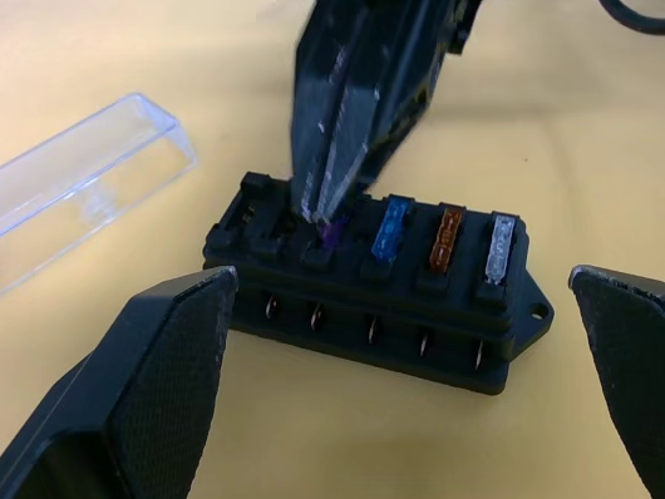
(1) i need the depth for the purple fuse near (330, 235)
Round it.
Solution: Approximately 6 in
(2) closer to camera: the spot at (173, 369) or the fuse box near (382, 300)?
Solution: The spot at (173, 369)
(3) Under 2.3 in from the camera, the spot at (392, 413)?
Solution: No
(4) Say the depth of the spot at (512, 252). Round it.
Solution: Approximately 6 in
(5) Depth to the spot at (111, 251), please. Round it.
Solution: Approximately 7 in
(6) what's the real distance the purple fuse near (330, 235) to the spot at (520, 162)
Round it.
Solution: Approximately 4 in
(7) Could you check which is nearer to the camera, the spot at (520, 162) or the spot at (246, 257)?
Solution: The spot at (246, 257)
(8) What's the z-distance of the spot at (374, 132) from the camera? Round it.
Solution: Approximately 4 in
